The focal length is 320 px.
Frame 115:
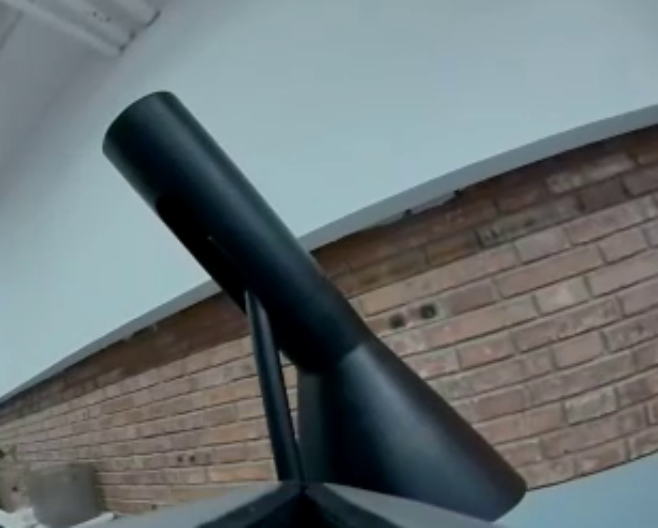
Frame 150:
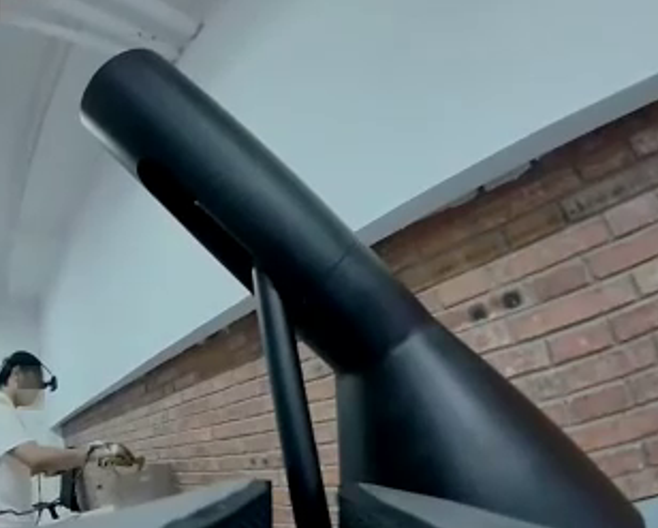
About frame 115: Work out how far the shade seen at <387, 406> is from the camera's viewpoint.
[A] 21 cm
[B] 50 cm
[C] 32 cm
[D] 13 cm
D
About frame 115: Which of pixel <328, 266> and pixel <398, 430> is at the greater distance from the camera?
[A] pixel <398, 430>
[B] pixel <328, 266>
B
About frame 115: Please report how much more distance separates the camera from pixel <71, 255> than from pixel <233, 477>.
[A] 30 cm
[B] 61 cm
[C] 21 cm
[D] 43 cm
A
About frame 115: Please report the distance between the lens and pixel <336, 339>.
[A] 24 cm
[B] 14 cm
B
